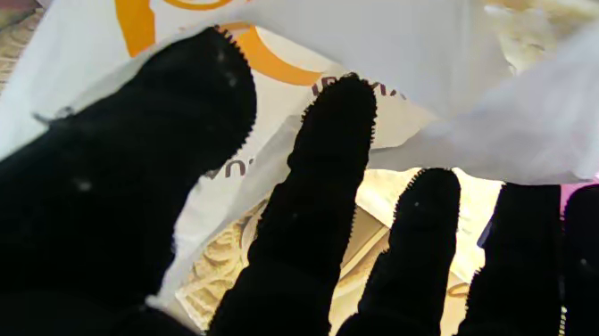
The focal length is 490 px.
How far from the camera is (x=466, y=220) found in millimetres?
386

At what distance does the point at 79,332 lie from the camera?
0.054m

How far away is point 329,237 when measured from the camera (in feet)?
0.381

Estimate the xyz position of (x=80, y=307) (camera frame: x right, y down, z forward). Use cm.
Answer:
(-2.3, 1.5, 5.6)

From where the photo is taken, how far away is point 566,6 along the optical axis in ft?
0.658

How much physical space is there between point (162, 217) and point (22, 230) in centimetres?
1.5

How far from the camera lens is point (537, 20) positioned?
215 mm

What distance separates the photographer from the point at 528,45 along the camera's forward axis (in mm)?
228

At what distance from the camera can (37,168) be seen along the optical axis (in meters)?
0.060

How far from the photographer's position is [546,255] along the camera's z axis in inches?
4.62

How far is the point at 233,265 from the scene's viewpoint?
51.4 centimetres

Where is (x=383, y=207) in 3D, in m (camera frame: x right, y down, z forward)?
(0.084, 0.038, 0.478)

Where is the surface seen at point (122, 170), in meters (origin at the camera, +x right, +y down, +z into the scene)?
(-0.022, 0.000, 0.062)
